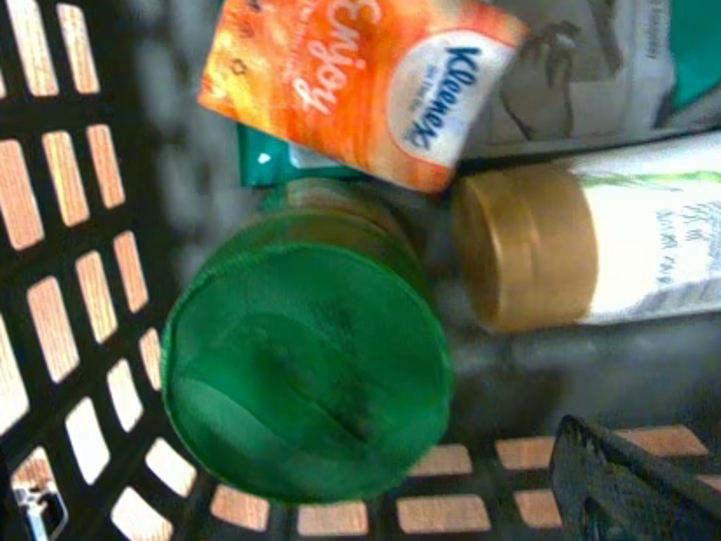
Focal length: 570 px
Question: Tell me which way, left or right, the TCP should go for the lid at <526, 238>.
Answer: Right.

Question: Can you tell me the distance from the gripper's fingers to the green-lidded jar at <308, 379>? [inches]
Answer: 1.0 in.

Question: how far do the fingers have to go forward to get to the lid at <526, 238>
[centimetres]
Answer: 6.1 cm.

